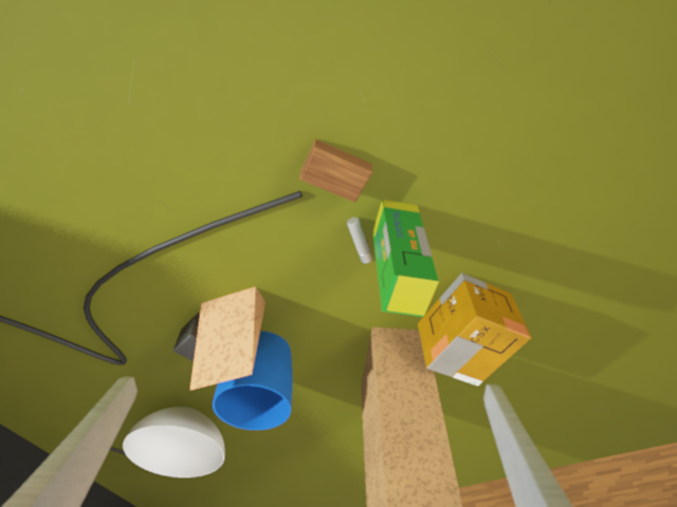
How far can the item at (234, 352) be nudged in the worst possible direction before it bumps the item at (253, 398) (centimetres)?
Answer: 2.6 centimeters
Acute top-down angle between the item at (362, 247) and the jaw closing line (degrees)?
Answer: 72°
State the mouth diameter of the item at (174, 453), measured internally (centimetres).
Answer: 11.4 centimeters
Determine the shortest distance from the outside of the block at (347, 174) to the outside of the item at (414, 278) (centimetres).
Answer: 2.3 centimeters
